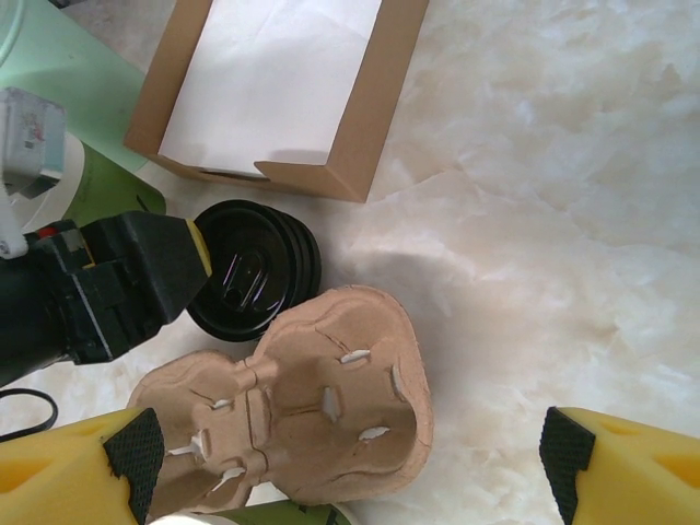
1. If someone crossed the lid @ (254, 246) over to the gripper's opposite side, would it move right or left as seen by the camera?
right
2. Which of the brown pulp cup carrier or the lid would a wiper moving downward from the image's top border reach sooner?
the lid
